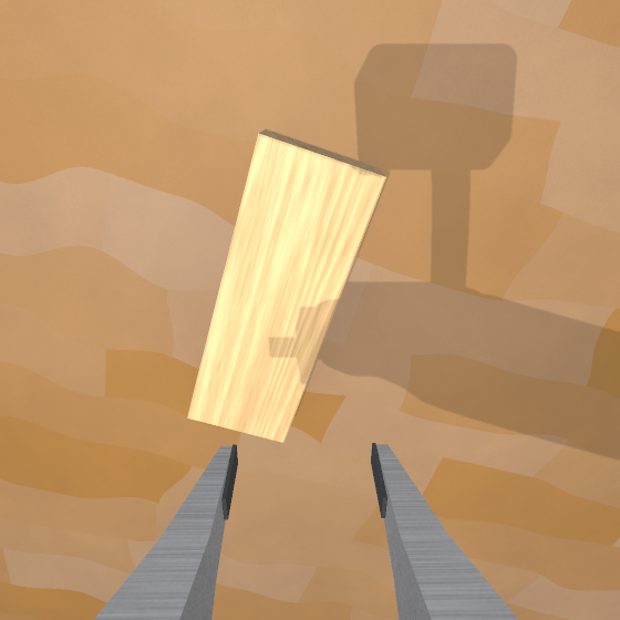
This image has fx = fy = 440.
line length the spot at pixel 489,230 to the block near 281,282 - 3.8 inches
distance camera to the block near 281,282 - 7.1 inches
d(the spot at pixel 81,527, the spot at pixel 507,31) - 13.8 inches
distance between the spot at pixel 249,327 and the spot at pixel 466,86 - 5.1 inches
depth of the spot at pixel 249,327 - 7.5 inches
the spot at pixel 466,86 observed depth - 6.7 inches
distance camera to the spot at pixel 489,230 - 7.7 inches
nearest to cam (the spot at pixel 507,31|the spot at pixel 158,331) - The spot at pixel 507,31
